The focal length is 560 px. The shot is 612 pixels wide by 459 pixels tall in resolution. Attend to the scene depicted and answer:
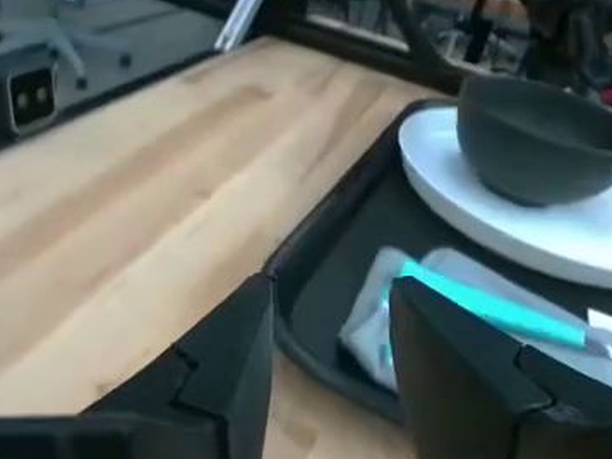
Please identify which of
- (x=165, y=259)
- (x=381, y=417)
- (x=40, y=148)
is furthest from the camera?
(x=40, y=148)

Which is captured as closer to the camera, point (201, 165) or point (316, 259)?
point (316, 259)

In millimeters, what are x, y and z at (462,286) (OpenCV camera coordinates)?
(94, 34, 340)

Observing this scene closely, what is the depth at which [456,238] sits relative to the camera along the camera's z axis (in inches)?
16.43

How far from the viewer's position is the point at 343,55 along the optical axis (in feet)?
2.405

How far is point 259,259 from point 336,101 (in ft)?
0.984

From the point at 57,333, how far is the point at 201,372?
22.9cm

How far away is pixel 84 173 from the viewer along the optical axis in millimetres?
380

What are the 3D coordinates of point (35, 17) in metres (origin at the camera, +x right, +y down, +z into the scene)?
(-1.502, -1.173, 3.002)

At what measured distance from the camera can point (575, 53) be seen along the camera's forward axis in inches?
24.83

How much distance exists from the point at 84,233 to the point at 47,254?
1.07 inches

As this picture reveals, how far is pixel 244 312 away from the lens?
0.088 meters

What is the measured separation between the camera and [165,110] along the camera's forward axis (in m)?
0.489

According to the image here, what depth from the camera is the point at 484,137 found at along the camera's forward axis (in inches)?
16.76

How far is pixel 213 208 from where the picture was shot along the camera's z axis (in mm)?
383

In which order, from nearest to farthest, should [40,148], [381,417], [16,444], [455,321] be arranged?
[16,444] → [455,321] → [381,417] → [40,148]

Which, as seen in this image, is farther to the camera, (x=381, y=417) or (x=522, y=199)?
(x=522, y=199)

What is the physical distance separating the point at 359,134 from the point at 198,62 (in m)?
0.209

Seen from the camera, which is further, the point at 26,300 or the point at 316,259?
the point at 316,259

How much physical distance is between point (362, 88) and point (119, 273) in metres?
0.426

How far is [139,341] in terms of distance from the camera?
0.905 feet

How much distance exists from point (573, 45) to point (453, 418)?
66.0 centimetres

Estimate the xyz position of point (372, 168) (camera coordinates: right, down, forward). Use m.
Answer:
(0.054, -0.049, 0.451)
